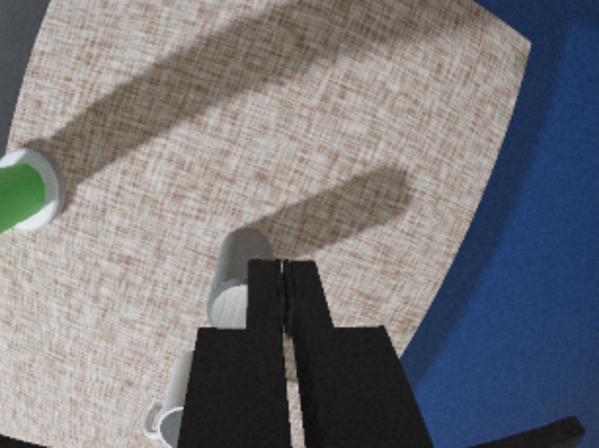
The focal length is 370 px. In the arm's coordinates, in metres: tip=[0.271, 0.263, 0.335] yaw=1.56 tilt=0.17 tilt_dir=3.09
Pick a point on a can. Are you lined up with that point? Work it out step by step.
Can: at (235, 277)
Where the gripper would land: (260, 179)
Offset right in the image ≈ -0.019 m
Offset up in the image ≈ -0.048 m
Image right, in the arm's axes = (cos(yaw), sin(yaw)) = (cos(1.56), sin(1.56)) = (0.011, 1.000)
Image up, in the arm's axes = (-sin(yaw), cos(yaw)) = (-1.000, 0.011)
Move = offset right * image right + offset up * image up = -0.019 * (0.011, 1.000) + (-0.048) * (-1.000, 0.011) = (0.048, -0.020) m
Target = tip + move = (0.271, 0.263) + (0.048, -0.020) = (0.319, 0.243) m
Distance to move = sqrt(0.048^2 + (-0.020)^2) = 0.052 m
Lined up (within 0.02 m)? 0.052 >= 0.02, so no
